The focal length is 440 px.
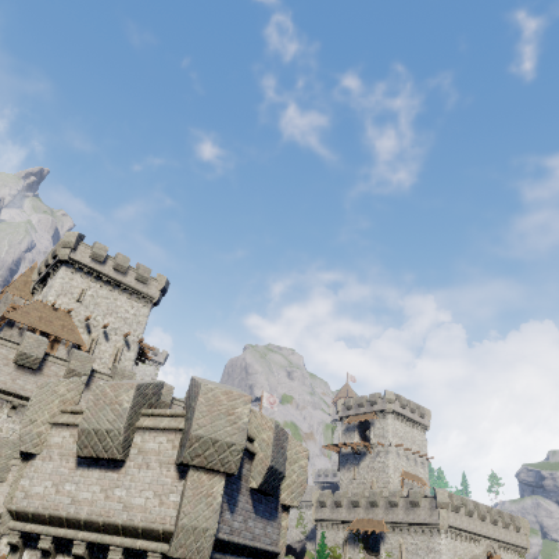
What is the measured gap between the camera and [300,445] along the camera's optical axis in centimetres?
1511

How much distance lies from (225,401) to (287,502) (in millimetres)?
5492

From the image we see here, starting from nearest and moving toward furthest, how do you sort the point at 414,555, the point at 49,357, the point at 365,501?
1. the point at 49,357
2. the point at 414,555
3. the point at 365,501

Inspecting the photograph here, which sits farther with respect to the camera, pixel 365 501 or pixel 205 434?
pixel 365 501

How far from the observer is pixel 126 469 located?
34.9ft

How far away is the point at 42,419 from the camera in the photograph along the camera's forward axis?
12.0 metres

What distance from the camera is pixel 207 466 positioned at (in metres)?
10.1

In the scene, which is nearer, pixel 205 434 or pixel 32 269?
pixel 205 434

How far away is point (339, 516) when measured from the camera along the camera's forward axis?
6103cm

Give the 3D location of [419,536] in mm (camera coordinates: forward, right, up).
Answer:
(52345, 16138, -29873)

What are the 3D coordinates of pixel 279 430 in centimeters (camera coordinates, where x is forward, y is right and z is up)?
(1289, -2, -440)

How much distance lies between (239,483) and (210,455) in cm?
172

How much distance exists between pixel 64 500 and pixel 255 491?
483cm

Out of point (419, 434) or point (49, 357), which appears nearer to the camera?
point (49, 357)

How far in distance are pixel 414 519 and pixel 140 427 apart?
52588mm

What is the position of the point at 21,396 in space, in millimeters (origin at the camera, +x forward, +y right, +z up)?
(25475, -14984, -6834)

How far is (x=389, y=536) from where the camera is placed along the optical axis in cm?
5508

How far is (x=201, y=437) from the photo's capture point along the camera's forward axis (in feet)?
33.2

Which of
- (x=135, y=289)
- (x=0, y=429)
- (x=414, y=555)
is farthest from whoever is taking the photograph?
(x=414, y=555)

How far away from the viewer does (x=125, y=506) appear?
10.1 metres

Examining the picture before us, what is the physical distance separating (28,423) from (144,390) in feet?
10.9

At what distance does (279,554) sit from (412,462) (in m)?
62.3

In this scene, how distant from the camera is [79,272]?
43.3 metres
